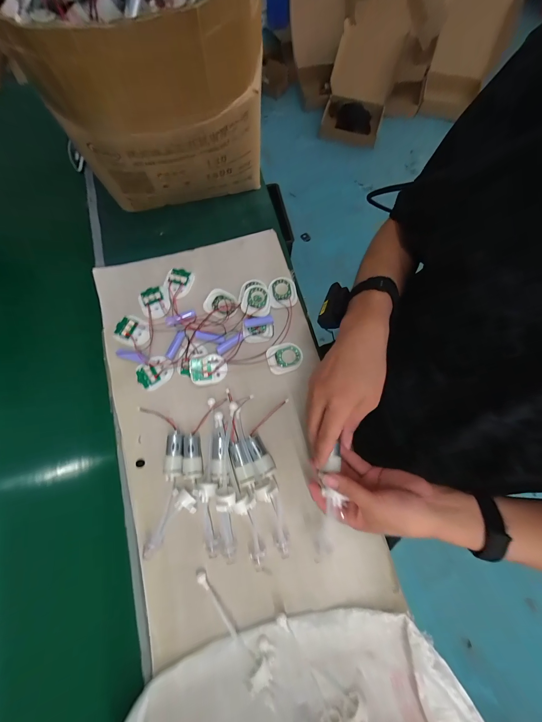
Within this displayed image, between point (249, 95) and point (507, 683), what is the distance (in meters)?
1.94

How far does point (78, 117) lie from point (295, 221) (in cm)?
128.0

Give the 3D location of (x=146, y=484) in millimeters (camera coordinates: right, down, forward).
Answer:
(-183, 180, 402)

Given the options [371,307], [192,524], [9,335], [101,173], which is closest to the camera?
[371,307]

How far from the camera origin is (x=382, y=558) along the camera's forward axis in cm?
38.2

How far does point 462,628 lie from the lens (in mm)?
1070

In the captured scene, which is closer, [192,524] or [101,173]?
[192,524]

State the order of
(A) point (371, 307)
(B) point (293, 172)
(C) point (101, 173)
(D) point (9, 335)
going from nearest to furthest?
(A) point (371, 307) < (C) point (101, 173) < (D) point (9, 335) < (B) point (293, 172)

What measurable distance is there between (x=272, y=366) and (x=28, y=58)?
43.1cm

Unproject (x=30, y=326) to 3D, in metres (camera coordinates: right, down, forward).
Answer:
(-0.619, -0.088, 0.709)

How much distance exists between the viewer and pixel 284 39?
5.889 feet

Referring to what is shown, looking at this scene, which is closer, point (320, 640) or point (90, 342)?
point (320, 640)

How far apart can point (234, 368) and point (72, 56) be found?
374 millimetres

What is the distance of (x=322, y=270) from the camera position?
1.57m

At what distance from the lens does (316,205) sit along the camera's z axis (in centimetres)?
151.2

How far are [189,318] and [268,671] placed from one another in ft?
1.59

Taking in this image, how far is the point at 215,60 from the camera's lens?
30.4 centimetres

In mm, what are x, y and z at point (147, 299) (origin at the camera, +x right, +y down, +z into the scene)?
(-212, -105, 472)

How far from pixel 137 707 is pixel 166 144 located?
2.273ft

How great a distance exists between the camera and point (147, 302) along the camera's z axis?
0.47m

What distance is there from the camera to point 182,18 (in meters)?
0.26

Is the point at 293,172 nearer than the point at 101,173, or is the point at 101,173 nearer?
the point at 101,173

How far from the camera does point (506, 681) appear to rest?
103.3 centimetres
